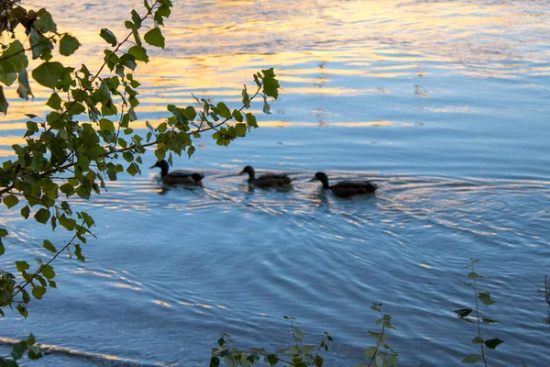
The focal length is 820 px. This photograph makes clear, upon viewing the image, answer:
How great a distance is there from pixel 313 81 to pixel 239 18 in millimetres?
9526

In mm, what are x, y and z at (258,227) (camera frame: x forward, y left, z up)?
(11227, 232, -609)

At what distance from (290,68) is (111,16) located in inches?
364

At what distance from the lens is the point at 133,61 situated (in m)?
4.48

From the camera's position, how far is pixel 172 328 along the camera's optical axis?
794 cm

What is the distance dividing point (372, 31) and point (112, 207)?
51.1 feet

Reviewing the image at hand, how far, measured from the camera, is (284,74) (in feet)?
66.5

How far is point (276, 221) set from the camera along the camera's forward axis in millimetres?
11500

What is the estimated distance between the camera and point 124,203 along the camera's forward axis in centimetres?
1252

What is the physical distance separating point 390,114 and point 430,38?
8852 mm

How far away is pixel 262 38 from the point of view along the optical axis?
81.0 feet

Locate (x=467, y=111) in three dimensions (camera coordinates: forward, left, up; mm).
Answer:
(16484, -3880, 1447)

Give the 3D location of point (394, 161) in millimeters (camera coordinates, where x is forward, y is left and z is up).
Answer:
(13812, -2015, 378)

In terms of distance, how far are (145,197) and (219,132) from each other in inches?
327

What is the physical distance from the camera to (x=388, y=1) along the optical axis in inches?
1251

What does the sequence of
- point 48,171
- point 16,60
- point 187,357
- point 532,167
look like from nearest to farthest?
point 16,60 → point 48,171 → point 187,357 → point 532,167

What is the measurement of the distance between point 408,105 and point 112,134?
1302 cm

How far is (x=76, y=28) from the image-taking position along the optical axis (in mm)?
25703

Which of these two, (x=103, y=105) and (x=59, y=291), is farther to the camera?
(x=59, y=291)

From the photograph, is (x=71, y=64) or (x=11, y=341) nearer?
(x=11, y=341)

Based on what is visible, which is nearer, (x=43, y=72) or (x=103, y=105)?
(x=43, y=72)

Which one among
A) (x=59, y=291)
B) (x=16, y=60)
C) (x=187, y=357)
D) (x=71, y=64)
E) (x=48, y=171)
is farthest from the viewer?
(x=71, y=64)

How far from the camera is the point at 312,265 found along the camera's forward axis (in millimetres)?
9719
